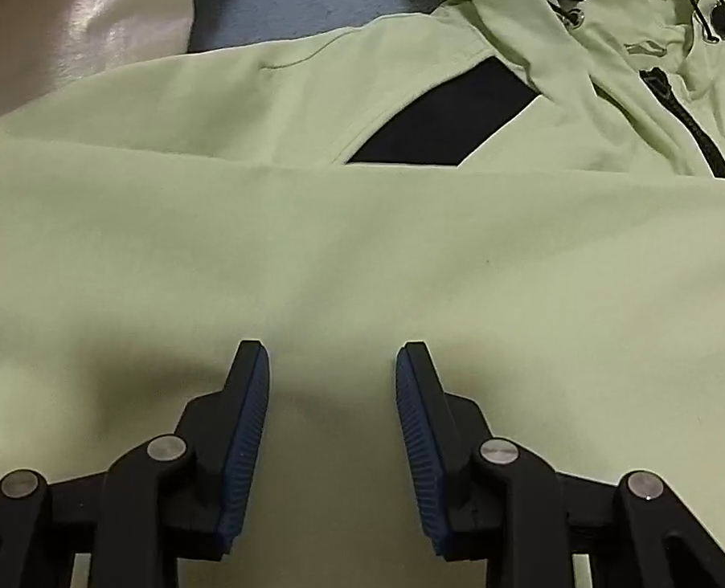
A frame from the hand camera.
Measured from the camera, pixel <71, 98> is 0.11 m away.
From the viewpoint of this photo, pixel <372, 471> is 0.11 m away.
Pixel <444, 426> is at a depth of 0.09 m.
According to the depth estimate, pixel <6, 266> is 0.10 m from the camera.
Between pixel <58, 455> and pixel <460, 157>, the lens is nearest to pixel <58, 455>.
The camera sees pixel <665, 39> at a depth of 0.20 m.
